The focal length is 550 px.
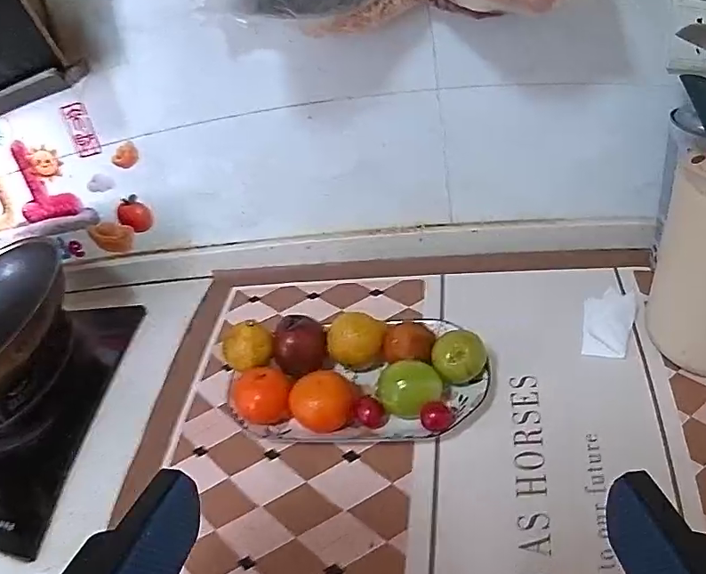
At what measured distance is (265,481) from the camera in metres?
0.511

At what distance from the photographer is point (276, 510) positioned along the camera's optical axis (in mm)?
485

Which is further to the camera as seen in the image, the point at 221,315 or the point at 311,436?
the point at 221,315

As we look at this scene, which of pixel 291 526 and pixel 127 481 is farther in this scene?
pixel 127 481

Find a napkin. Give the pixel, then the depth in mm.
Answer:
(607,326), 556 mm

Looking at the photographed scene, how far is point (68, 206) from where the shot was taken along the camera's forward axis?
75.3cm

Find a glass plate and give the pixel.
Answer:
[481,397]

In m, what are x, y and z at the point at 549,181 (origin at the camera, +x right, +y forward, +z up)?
(0.241, 0.641, 0.133)

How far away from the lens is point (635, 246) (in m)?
0.666

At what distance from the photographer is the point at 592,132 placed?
0.586 m

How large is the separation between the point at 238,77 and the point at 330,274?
0.944ft

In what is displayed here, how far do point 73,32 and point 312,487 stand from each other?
602 millimetres

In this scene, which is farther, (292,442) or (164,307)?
(164,307)

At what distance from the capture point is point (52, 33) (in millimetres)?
568

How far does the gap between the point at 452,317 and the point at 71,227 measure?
0.595 m

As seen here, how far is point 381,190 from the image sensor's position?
686 millimetres

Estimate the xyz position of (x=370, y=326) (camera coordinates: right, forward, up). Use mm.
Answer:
(18, 568, -40)

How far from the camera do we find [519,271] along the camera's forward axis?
26.60 inches

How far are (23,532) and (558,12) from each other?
2.681 feet
